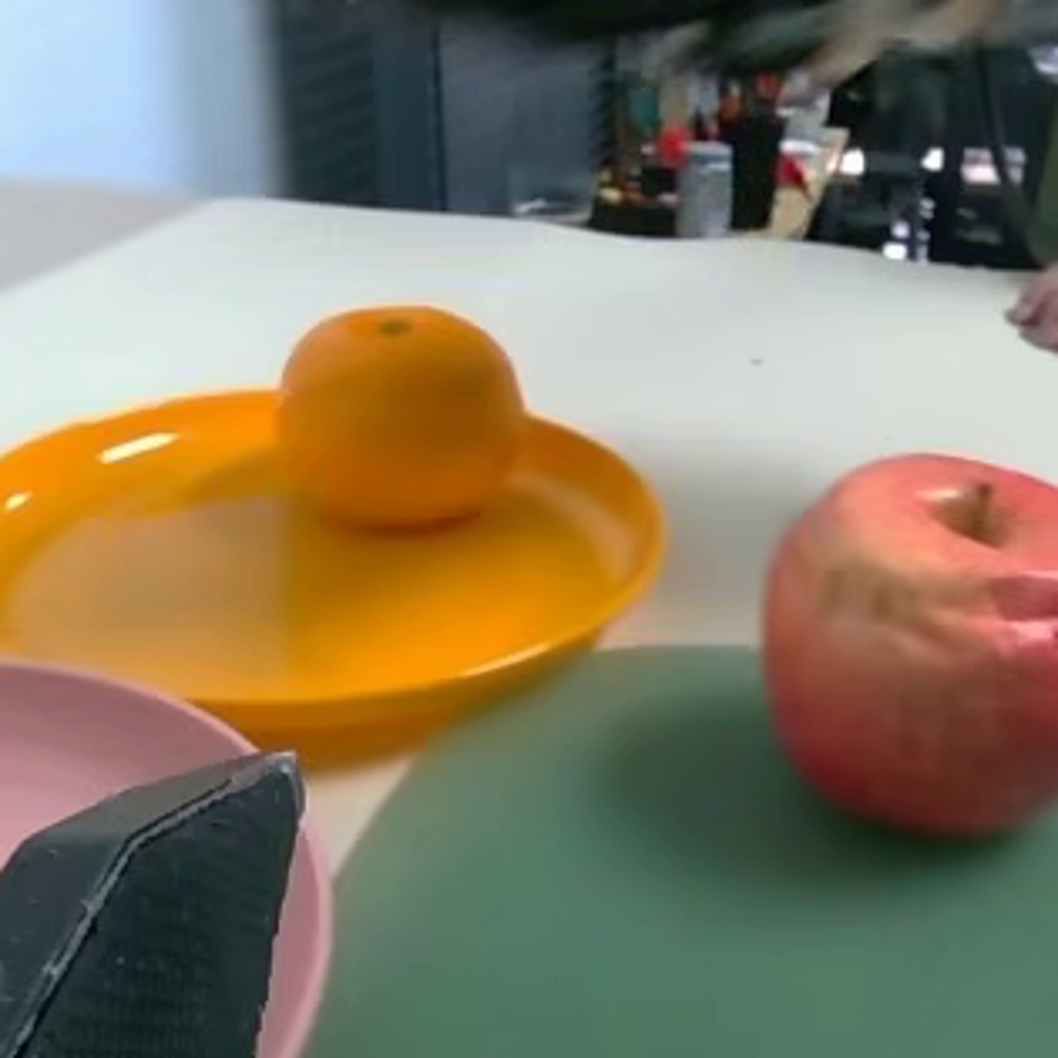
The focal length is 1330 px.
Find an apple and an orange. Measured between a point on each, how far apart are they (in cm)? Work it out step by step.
Apple: pixel (958, 636), depth ≈ 24.9 cm
Orange: pixel (408, 418), depth ≈ 37.7 cm
Difference in the image plane ≈ 14.2 cm
Depth difference = 37.7 - 24.9 = 12.8 cm
Total distance = √(difference in the image plane² + depth difference²) = √(14.2² + 12.8²) = 19.1 cm
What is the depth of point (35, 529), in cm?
38.0
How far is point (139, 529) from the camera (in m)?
0.39
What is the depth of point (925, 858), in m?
0.27
